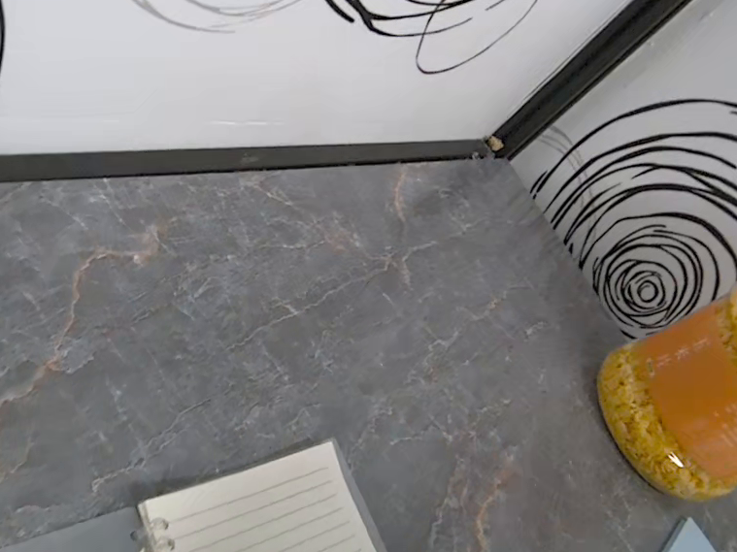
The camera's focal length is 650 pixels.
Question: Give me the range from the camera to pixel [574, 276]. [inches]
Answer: Its depth is about 29.5 in.

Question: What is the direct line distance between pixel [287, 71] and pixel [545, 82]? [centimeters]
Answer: Roughly 37.4 cm.

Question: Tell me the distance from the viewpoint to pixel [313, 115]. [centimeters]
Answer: Somewhere near 58.6 cm.

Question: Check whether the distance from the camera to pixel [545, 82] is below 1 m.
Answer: yes

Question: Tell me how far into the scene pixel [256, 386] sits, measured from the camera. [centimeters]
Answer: The depth is 40.3 cm.

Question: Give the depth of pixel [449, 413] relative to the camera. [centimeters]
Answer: Maybe 50.9 cm.

